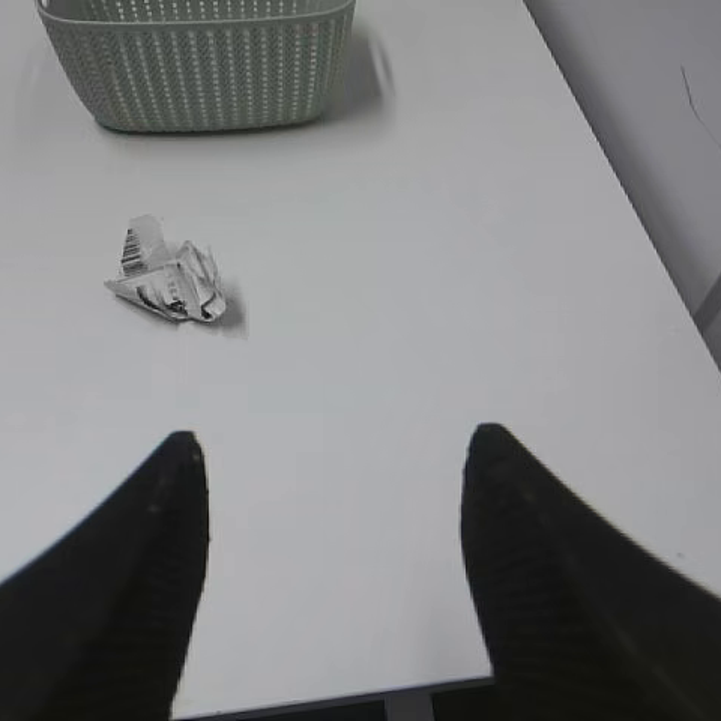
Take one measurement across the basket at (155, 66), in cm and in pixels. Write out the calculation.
True span ≈ 18.2 cm
Opposite edges: (63, 66), (341, 66)
Span in pixels = 341 - 63 = 278 px
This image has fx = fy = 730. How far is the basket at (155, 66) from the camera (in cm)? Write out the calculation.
Depth = focal length × true span / span in pixels = 730 × 18.2 / 278 = 47.8 cm
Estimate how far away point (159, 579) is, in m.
0.092
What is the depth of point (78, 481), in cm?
36.3
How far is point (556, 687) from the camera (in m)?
0.080
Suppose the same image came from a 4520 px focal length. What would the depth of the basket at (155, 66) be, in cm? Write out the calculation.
Depth = focal length × true span / span in pixels = 4520 × 18.2 / 278 = 295.9 cm
